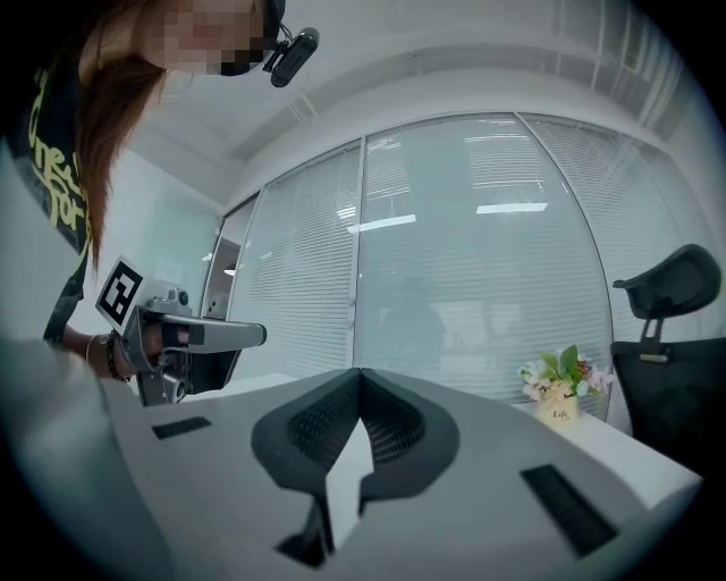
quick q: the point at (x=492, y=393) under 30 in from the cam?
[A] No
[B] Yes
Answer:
B
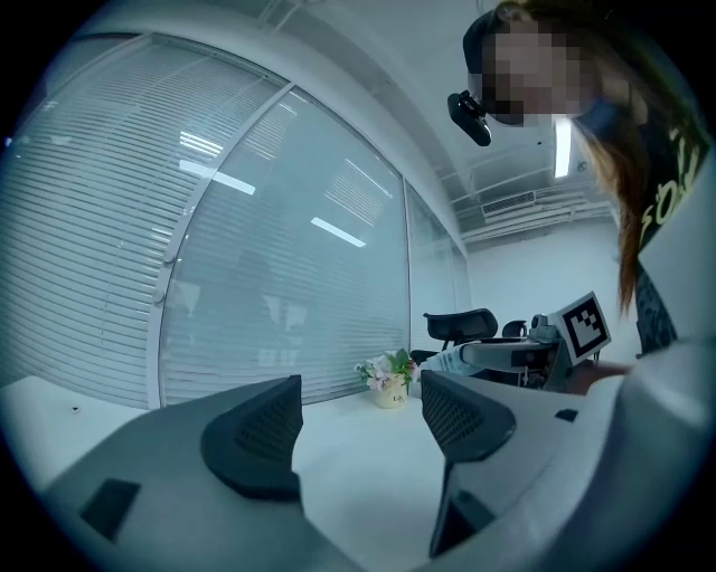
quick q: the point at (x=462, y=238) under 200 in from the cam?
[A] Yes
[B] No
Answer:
A
